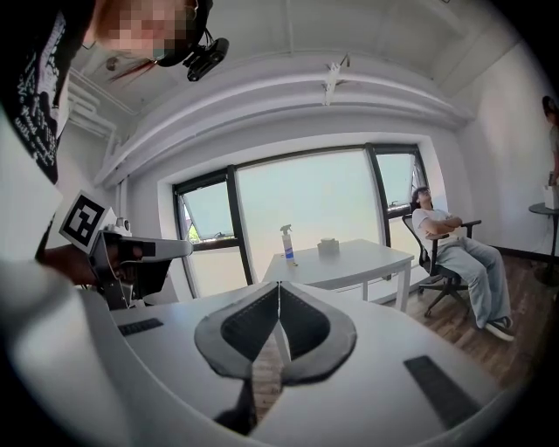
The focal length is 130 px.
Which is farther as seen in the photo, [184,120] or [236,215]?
[236,215]

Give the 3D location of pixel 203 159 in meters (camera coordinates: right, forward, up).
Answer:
(-0.783, 1.186, 0.638)

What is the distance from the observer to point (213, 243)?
1475mm

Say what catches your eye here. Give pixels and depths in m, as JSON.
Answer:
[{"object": "tissue holder", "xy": [328, 246], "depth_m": 0.885}, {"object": "white table", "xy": [358, 259], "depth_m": 0.660}]

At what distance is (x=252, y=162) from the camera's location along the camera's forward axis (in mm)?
1433

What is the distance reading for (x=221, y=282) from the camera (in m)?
1.56

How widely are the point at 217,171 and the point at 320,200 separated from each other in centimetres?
126.7

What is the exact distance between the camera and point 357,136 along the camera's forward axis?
3.665ft

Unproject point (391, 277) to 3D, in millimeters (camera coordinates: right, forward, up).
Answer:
(1385, 1280, -696)

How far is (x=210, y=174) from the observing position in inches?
58.09

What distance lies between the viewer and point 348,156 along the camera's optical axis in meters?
1.39

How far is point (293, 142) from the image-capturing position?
116.8 centimetres

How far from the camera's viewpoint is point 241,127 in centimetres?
113.2

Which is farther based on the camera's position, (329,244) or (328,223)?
(328,223)

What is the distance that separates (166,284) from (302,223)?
1.86m

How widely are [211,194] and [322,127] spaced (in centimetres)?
151.6

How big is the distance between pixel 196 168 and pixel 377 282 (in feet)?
8.13

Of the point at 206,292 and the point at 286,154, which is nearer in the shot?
the point at 286,154
